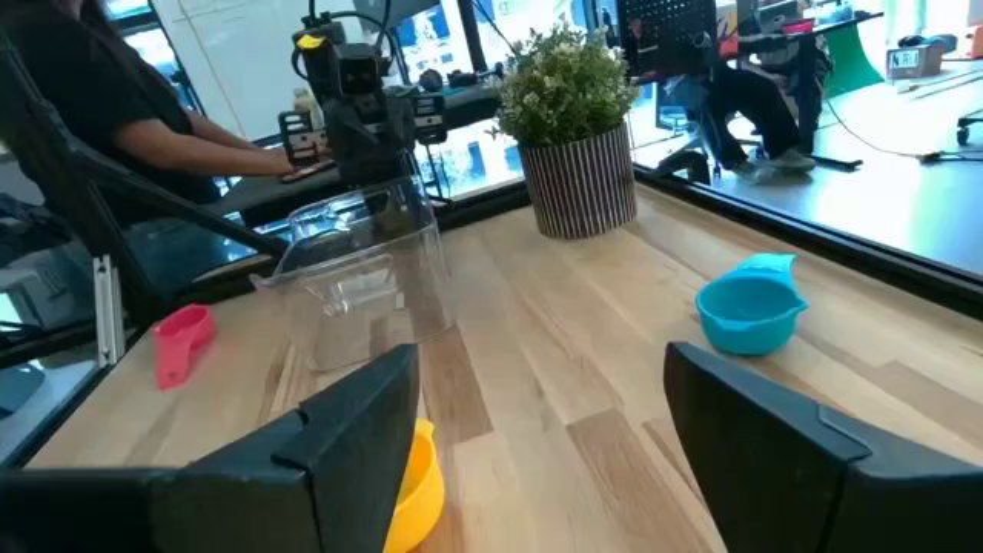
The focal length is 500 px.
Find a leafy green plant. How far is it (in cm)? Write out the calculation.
Pixel: (569, 94)
Opposite edges: (502, 98), (626, 69)
Size in the image = sqrt((626 - 502)^2 + (98 - 69)^2) = 127 px
Real size ≈ 13.9 cm
Depth = focal length * real size / size in the image = 500 * 13.9 / 127 = 54.7 cm
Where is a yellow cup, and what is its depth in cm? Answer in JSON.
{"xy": [421, 492], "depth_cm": 26.3}
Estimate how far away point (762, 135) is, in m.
2.80
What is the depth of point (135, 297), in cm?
68.7
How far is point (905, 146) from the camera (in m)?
2.80
